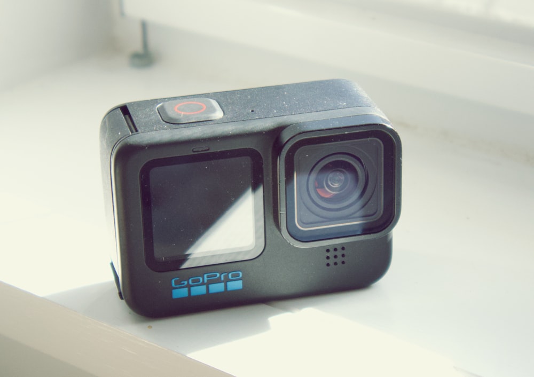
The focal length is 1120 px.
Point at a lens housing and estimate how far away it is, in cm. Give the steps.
Position in the image: (339, 185)
Endpoints: (285, 221), (394, 150)
Size in pixels = sqrt((394 - 285)^2 + (221 - 150)^2) = 130 px
Physical size: about 3.2 cm
Depth = focal length * physical size / size in pixels = 1120 * 3.2 / 130 = 27.6 cm
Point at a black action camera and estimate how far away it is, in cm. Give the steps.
Position in the image: (250, 195)
Endpoints: (109, 217), (399, 174)
Size in pixels = sqrt((399 - 109)^2 + (217 - 174)^2) = 293 px
Physical size: about 7.2 cm
Depth = focal length * physical size / size in pixels = 1120 * 7.2 / 293 = 27.5 cm
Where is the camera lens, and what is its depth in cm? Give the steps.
Position in the image: (336, 182)
Endpoints: (310, 208), (359, 160)
Size in pixels = sqrt((359 - 310)^2 + (208 - 160)^2) = 69 px
Physical size: about 1.7 cm
Depth = focal length * physical size / size in pixels = 1120 * 1.7 / 69 = 27.6 cm
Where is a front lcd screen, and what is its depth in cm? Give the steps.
Position in the image: (203, 209)
Endpoints: (145, 238), (260, 179)
Size in pixels = sqrt((260 - 145)^2 + (238 - 179)^2) = 129 px
Physical size: about 3.2 cm
Depth = focal length * physical size / size in pixels = 1120 * 3.2 / 129 = 27.8 cm
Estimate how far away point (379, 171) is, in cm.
27.9
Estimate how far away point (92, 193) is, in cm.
33.1
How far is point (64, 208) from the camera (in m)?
0.32
